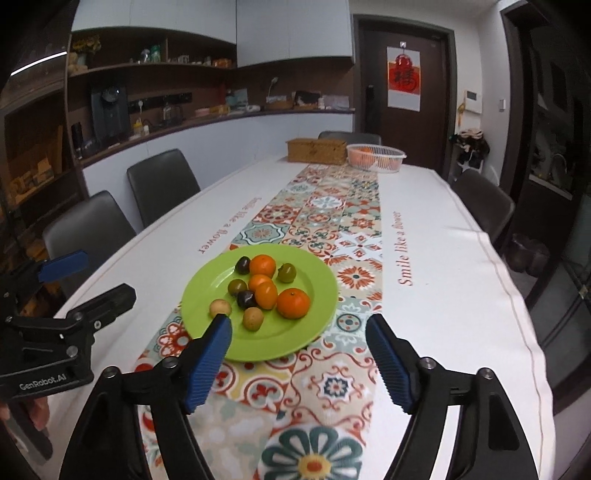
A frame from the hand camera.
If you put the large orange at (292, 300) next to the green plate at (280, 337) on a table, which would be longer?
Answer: The green plate
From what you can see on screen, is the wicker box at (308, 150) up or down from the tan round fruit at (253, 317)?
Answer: Up
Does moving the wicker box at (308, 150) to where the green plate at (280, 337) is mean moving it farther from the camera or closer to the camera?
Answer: Closer
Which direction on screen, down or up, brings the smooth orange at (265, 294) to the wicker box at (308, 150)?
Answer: Up
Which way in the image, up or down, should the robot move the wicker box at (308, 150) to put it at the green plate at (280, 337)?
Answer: Down
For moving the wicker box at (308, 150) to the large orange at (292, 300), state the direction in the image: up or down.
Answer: Down
